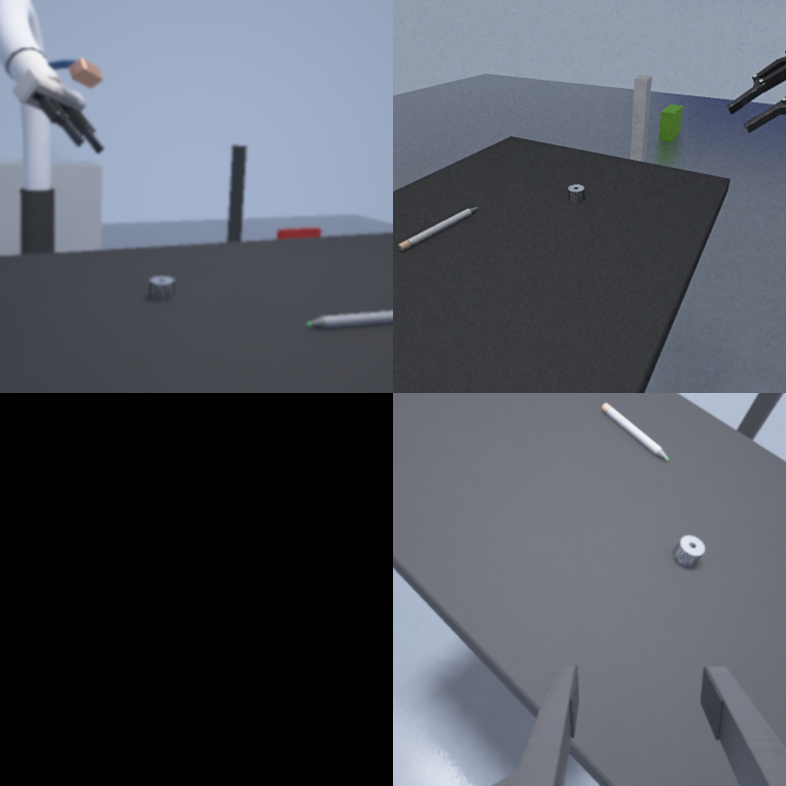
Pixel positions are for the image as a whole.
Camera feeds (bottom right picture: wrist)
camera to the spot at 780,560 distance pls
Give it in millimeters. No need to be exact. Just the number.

398

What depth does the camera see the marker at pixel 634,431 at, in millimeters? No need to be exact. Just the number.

471

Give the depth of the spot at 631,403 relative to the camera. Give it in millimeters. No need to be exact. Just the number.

530

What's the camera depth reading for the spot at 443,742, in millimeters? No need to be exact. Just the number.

978

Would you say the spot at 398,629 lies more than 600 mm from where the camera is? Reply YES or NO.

YES

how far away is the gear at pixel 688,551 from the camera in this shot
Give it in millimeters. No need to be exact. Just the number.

347

